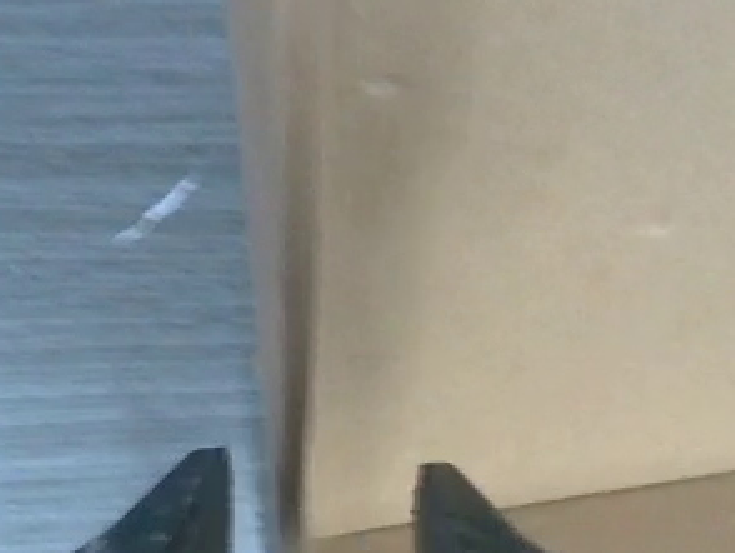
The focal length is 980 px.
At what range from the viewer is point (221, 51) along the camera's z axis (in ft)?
0.764

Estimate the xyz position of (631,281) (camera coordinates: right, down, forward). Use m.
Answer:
(0.058, 0.001, 0.220)

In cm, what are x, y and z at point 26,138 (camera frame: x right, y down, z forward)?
(-7.9, -3.2, 22.7)

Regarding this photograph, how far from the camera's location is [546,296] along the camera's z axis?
221 millimetres

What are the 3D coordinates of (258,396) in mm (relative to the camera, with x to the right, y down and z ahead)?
(-27, 30, 239)

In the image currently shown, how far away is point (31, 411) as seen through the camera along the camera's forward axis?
23.1cm

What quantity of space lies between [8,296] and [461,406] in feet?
0.362

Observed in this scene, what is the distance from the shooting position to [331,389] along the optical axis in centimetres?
22.8

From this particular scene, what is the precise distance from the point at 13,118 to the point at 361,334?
0.094 meters

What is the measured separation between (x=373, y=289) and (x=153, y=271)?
0.054m

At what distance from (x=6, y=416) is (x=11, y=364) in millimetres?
13

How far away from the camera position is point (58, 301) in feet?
0.755

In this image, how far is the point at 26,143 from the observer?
0.227 metres

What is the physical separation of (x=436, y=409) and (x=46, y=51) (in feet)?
0.404

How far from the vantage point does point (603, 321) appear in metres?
0.226

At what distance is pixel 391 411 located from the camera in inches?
9.15

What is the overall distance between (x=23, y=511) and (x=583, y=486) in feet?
0.463

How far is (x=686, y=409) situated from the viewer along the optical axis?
0.801 ft
